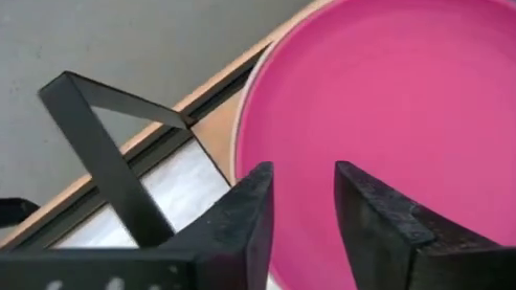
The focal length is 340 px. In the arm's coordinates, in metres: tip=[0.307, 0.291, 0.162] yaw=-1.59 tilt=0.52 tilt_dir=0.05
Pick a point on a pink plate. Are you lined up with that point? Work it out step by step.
Pink plate: pixel (424, 84)
Going straight down, the gripper lands at: (304, 176)
Error right in the picture ≈ 0.065 m
Error up in the picture ≈ 0.048 m
Picture right, in the arm's axes = (cos(yaw), sin(yaw)) = (cos(-1.59), sin(-1.59)) = (-0.019, -1.000)
Picture up, in the arm's axes = (-sin(yaw), cos(yaw)) = (1.000, -0.019)
Move = error right × picture right + error up × picture up = 0.065 × (-0.019, -1.000) + 0.048 × (1.000, -0.019) = (0.047, -0.066) m
Target = tip + move = (0.307, 0.291) + (0.047, -0.066) = (0.354, 0.225) m
Distance to move = √(0.047² + (-0.066)²) = 0.081 m
Lined up (within 0.02 m)? 0.081 ≥ 0.02, so no
